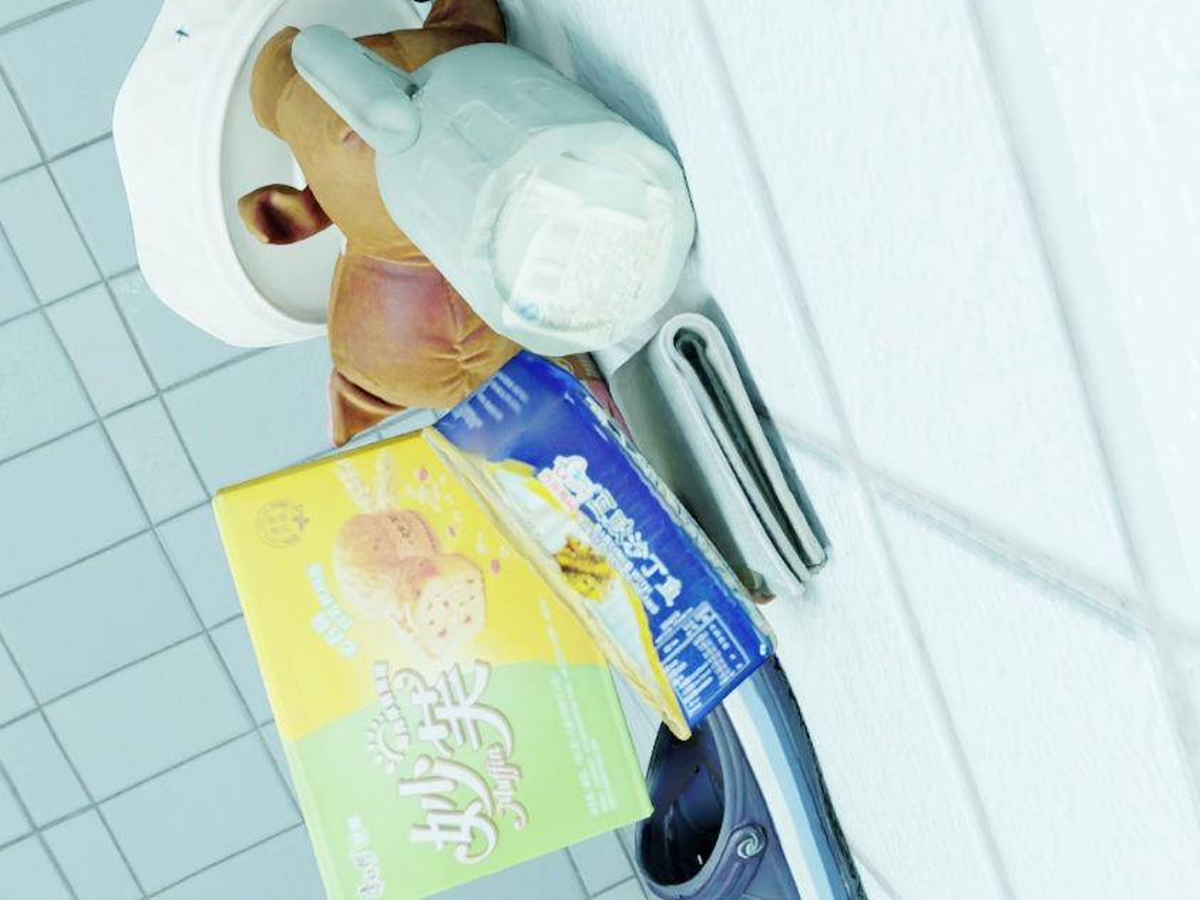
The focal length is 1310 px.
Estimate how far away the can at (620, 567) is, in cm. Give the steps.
Edge pixels: (482, 385), (734, 689)
Physical span ≈ 13.8 cm
Apparent span = √((734 - 482)² + (689 - 385)²) = 395 px
Depth = focal length · physical span / apparent span = 1310 · 13.8 / 395 = 45.8 cm
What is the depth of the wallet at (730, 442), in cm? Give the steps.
Edge pixels: (664, 322), (796, 597)
Physical span ≈ 11.5 cm
Apparent span = √((796 - 664)² + (597 - 322)²) = 305 px
Depth = focal length · physical span / apparent span = 1310 · 11.5 / 305 = 49.4 cm
